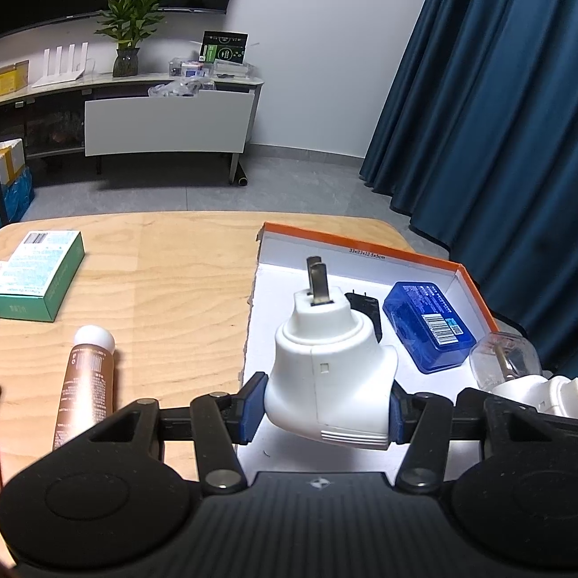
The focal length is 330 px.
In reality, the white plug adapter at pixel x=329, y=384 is 0.05m wide.
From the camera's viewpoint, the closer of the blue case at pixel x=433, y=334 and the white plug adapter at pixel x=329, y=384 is the white plug adapter.
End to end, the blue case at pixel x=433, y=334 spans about 0.10m.
